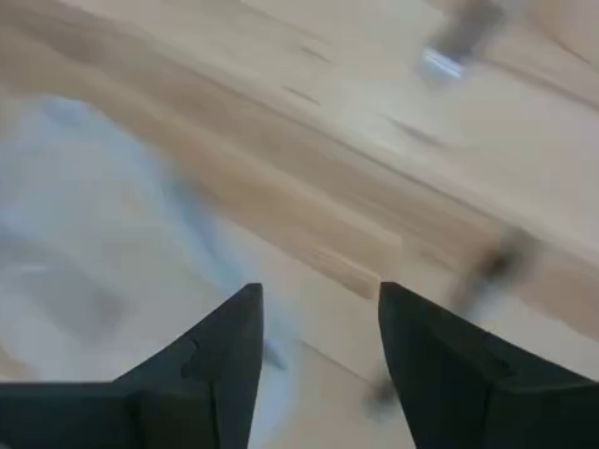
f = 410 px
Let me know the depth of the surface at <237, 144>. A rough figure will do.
27 centimetres
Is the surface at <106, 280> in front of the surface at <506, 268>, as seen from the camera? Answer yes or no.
no
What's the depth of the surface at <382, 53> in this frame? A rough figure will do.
25 centimetres
